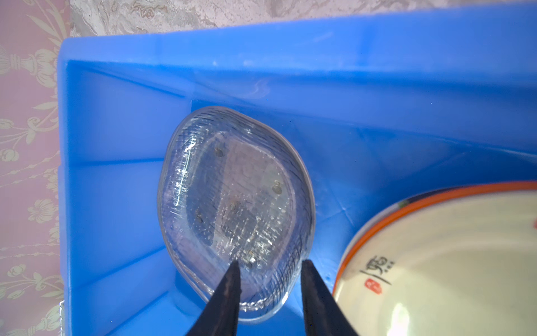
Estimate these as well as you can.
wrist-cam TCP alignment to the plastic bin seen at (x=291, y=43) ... right: 1cm, up: 9cm
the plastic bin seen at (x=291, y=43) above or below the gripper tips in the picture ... above
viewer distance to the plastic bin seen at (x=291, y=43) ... 5cm
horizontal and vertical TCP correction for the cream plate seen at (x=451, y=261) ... right: 9cm, up: 1cm
